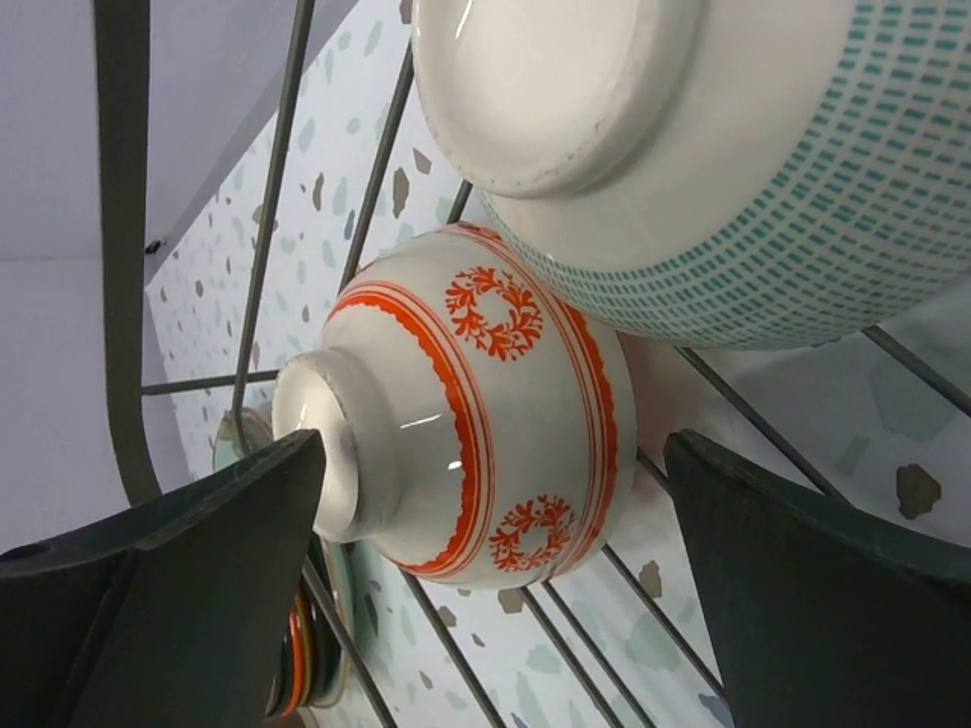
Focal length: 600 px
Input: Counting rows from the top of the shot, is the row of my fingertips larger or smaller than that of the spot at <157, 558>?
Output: The row number is smaller for the fingertips.
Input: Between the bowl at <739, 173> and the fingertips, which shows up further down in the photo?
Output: In the photo, the fingertips appear further down.
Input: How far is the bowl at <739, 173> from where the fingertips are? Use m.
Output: The gap is 0.091 m.
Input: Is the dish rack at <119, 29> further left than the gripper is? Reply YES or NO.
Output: YES.
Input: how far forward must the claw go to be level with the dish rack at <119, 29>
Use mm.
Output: Still 45 mm.
